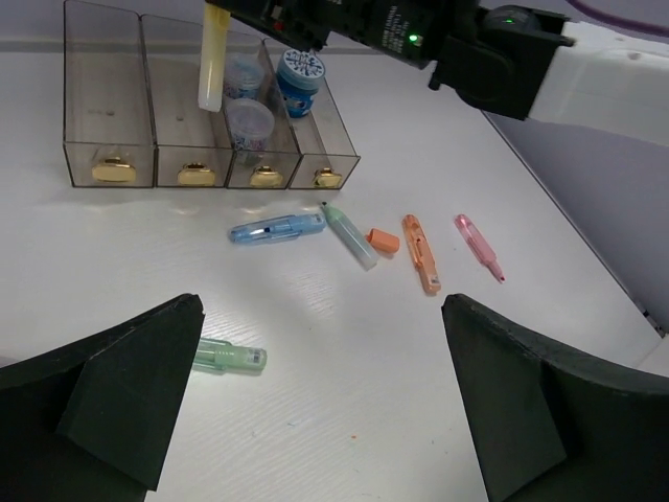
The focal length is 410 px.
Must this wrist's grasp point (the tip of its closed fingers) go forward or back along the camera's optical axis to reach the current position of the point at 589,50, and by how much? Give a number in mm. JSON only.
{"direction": "forward", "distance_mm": 111}

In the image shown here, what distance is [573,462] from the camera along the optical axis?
7.0cm

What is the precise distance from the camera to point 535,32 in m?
0.27

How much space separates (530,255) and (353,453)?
0.44 meters

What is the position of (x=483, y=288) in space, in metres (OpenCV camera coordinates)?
(0.205, 0.044, 0.572)

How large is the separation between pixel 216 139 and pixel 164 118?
7.2cm

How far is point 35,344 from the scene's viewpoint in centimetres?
33.4

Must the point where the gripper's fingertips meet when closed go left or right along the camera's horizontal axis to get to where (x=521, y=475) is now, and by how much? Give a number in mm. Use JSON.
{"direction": "right", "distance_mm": 47}

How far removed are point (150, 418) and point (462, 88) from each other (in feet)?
0.95

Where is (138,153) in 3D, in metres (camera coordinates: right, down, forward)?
(-0.196, -0.102, 0.400)

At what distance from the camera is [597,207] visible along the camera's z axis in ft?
2.49

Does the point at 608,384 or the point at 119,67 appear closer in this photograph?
the point at 608,384

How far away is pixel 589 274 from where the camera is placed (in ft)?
2.26

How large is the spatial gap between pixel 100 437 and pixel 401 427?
14.92 inches

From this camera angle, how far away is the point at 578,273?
0.68 metres

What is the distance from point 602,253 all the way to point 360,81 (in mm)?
557

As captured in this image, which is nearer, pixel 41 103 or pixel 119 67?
pixel 41 103

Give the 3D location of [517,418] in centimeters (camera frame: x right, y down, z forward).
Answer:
(4.0, 3.6, 9.1)

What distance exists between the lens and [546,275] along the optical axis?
64.1 centimetres

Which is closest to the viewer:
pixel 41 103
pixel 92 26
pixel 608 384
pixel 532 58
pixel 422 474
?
pixel 608 384

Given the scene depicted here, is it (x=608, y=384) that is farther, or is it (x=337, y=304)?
(x=337, y=304)

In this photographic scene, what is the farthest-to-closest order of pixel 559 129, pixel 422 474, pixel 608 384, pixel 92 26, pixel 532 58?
pixel 559 129 → pixel 92 26 → pixel 422 474 → pixel 532 58 → pixel 608 384

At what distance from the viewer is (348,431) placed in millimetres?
399

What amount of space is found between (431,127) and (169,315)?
68.9cm

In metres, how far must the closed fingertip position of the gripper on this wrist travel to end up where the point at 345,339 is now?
0.31

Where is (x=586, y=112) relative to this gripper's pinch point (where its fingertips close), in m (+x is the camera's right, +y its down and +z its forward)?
(0.180, -0.117, 0.133)

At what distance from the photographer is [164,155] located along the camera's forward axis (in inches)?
16.26
